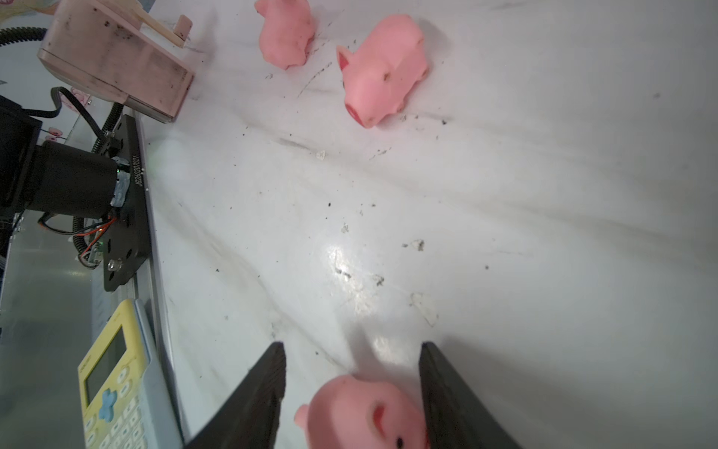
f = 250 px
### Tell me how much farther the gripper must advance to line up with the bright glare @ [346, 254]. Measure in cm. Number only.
4.3

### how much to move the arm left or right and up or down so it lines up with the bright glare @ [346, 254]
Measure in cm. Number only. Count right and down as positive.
(0.0, -1.2)

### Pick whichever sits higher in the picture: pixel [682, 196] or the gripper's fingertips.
pixel [682, 196]

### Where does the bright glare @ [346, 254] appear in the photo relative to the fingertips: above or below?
above

